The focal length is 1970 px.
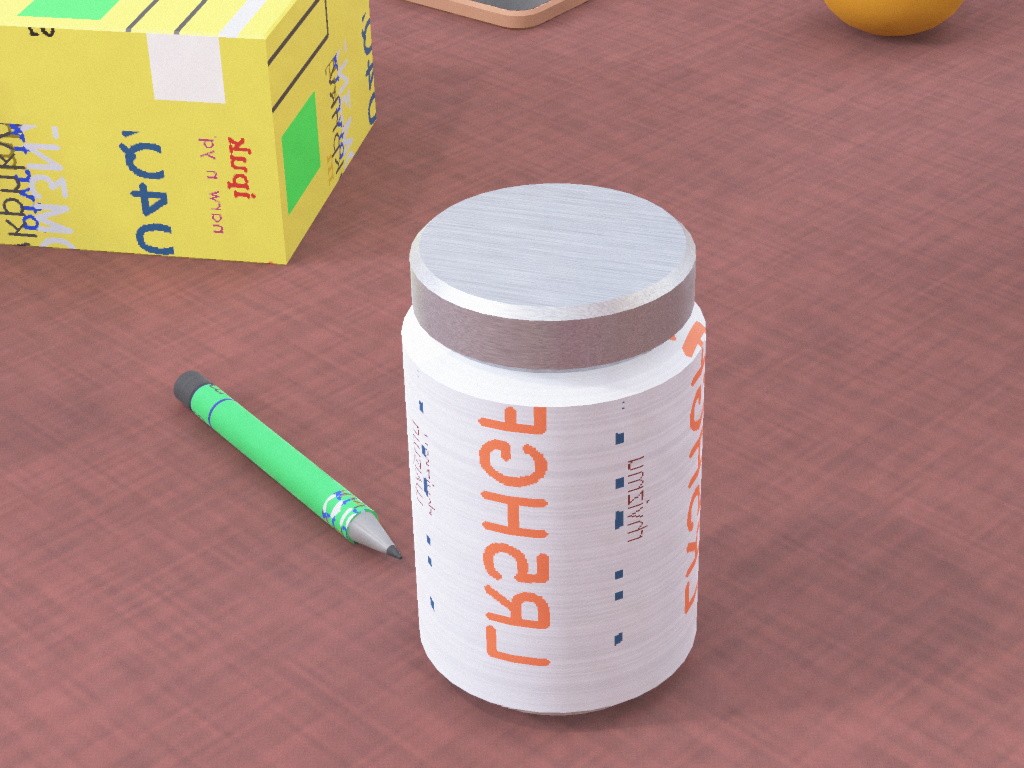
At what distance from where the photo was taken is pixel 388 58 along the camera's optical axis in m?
0.766

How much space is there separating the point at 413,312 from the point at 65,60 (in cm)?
23.0

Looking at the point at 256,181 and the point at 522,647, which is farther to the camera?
the point at 256,181

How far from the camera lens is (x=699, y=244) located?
62.6cm

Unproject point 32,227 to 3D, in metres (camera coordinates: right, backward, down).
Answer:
(-0.154, -0.631, -0.050)

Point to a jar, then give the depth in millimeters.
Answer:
(555, 445), 392 millimeters

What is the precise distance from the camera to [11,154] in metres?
0.618

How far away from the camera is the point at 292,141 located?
0.615m

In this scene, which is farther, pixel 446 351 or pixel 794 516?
pixel 794 516

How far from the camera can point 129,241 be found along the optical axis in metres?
0.627

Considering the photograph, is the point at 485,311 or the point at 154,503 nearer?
the point at 485,311

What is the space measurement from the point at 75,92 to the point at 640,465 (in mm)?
278

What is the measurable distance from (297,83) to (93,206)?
0.248 feet

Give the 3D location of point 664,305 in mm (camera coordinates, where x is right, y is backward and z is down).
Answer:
(30, -389, -15)

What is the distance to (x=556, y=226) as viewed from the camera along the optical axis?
1.343ft

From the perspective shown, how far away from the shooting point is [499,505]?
40.2 centimetres

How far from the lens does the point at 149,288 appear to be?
61.0 centimetres

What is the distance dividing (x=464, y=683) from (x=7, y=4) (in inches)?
11.48
